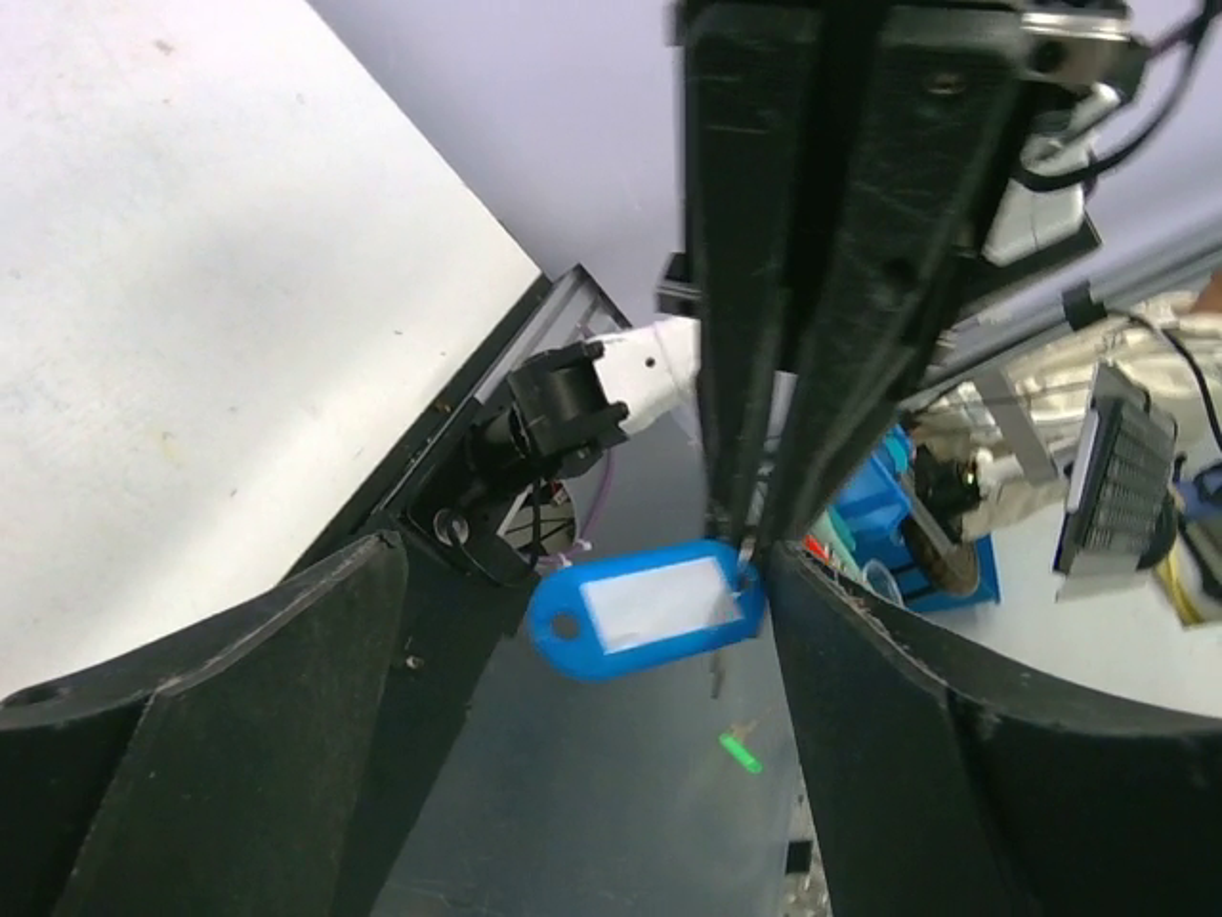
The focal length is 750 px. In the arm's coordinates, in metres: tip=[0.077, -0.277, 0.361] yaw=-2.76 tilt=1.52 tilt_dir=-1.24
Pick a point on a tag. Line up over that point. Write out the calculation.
Tag: pixel (604, 619)
Going straight down, the gripper lands at: (63, 793)
Offset right in the image ~ 0.000 m
Offset up in the image ~ -0.015 m (as if seen from straight overhead; perspective puts the point's pixel above the landing spot)
Image right, in the arm's axes = (cos(yaw), sin(yaw)) = (cos(-2.76), sin(-2.76)) = (-0.928, -0.372)
Image up, in the arm's axes = (-sin(yaw), cos(yaw)) = (0.372, -0.928)
Move = offset right * image right + offset up * image up = 0.000 * (-0.928, -0.372) + (-0.015) * (0.372, -0.928) = (-0.006, 0.014) m
Target = tip + move = (0.077, -0.277) + (-0.006, 0.014) = (0.071, -0.263) m
Distance to move = sqrt((-0.006)**2 + 0.014**2) = 0.015 m
Lined up already (within 0.02 m)? 0.015 < 0.02, so yes
